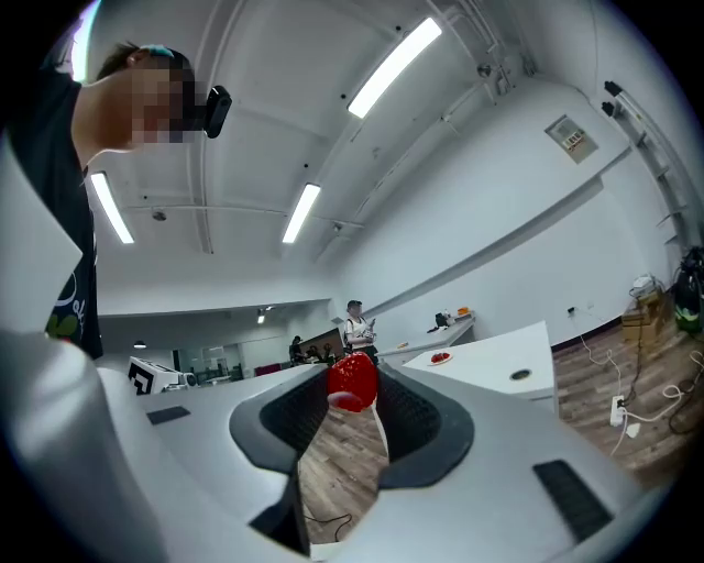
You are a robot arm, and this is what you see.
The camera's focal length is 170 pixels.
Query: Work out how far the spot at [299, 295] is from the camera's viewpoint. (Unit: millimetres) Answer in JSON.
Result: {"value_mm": 3702}
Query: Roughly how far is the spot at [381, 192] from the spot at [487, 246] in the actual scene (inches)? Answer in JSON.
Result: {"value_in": 73.9}
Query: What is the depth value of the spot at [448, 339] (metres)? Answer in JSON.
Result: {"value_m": 1.313}
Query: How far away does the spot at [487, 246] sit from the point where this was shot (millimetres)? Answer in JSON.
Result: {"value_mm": 1637}
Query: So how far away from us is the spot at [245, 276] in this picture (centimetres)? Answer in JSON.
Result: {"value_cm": 320.8}
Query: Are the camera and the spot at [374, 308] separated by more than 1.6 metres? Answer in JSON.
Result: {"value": true}
